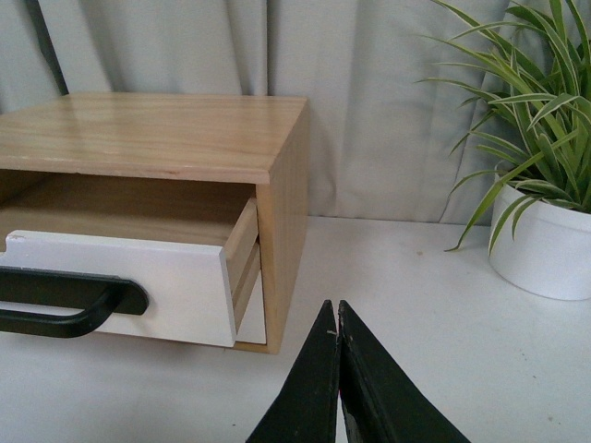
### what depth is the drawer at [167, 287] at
22.7 cm

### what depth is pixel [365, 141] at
54.6 cm

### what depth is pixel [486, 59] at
38.0 cm

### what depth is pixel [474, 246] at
55.7 cm

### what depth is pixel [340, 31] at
46.5 cm

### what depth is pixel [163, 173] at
29.5 cm

